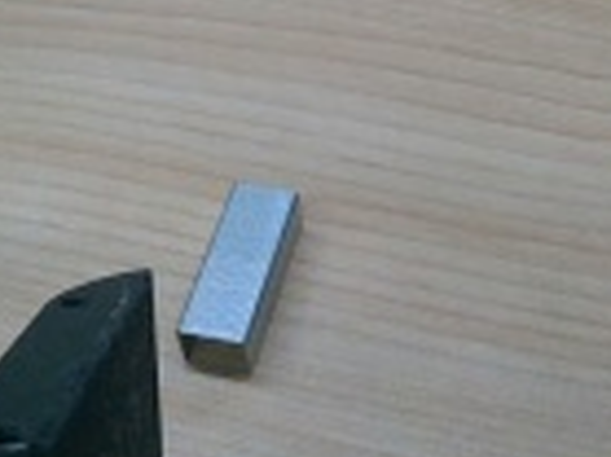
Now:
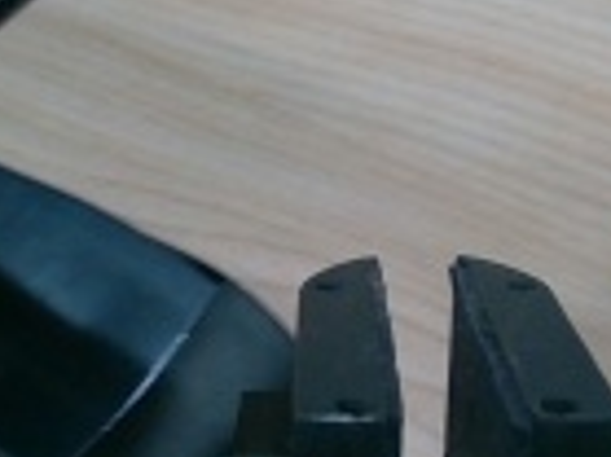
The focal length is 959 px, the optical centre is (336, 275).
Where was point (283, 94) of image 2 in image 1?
out of view
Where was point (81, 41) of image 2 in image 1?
out of view
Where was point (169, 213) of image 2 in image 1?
out of view
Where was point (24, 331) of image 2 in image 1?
out of view
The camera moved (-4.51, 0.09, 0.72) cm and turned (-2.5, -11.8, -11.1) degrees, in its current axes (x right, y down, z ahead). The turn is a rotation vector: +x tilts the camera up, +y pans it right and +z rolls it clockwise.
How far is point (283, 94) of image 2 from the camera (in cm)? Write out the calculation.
In image 1: out of view, so can't triangulate
Depth ≈ 20.6 cm
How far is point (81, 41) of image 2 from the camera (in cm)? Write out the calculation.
In image 1: out of view, so can't triangulate
Depth ≈ 22.4 cm
